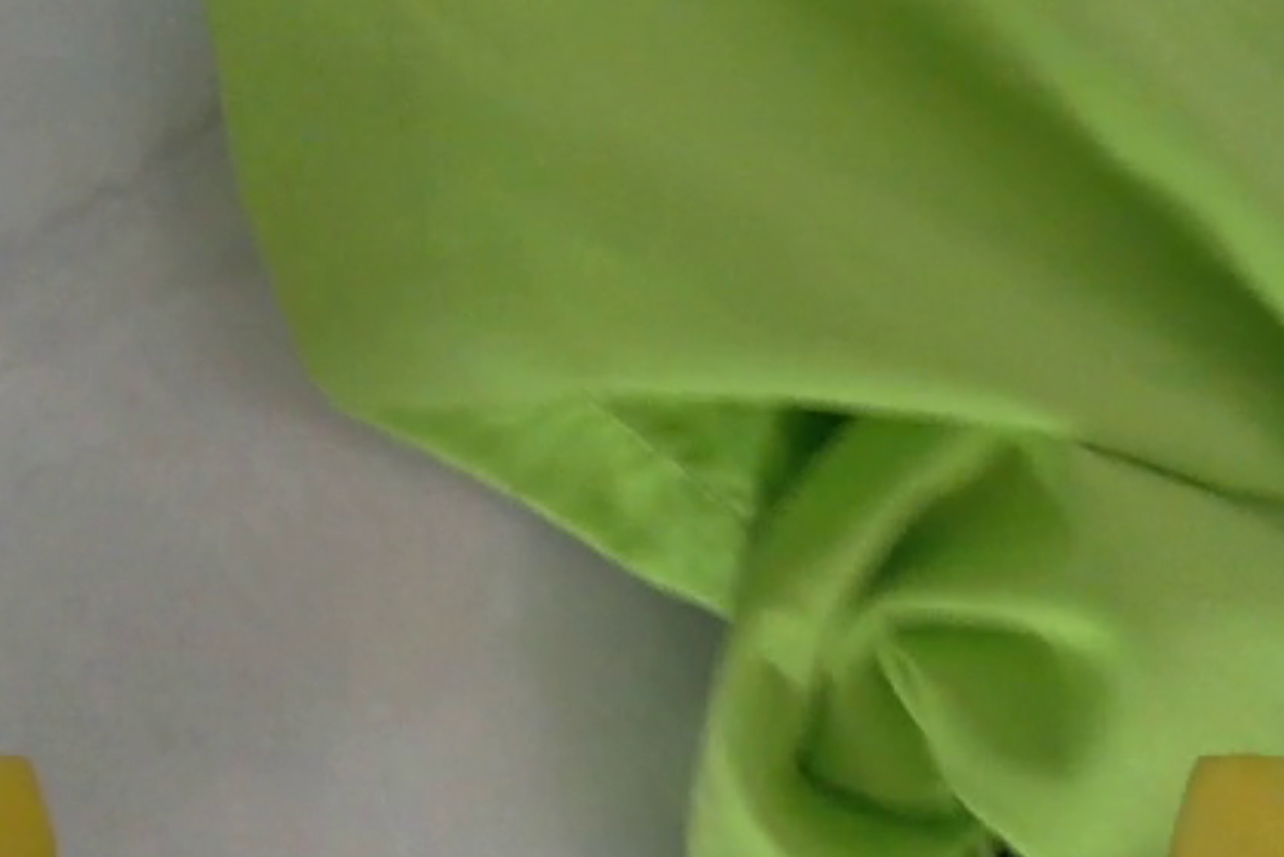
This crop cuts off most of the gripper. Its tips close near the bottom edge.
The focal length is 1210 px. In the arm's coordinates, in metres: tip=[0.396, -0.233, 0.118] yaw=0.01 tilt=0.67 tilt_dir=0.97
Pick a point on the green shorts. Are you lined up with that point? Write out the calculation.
Green shorts: at (867, 87)
Going straight down, the gripper lands at: (348, 657)
Error right in the picture ≈ 0.054 m
Error up in the picture ≈ 0.075 m
Picture right, in the arm's axes = (cos(yaw), sin(yaw)) = (cos(0.01), sin(0.01)) = (1.000, 0.010)
Picture up, in the arm's axes = (-sin(yaw), cos(yaw)) = (-0.010, 1.000)
Move = error right * picture right + error up * picture up = 0.054 * (1.000, 0.010) + 0.075 * (-0.010, 1.000) = (0.053, 0.076) m
Goal = tip + move = (0.396, -0.233) + (0.053, 0.076) = (0.449, -0.157) m
Distance to move = sqrt(0.053^2 + 0.076^2) = 0.093 m
Lined up (within 0.02 m)? 0.093 >= 0.02, so no
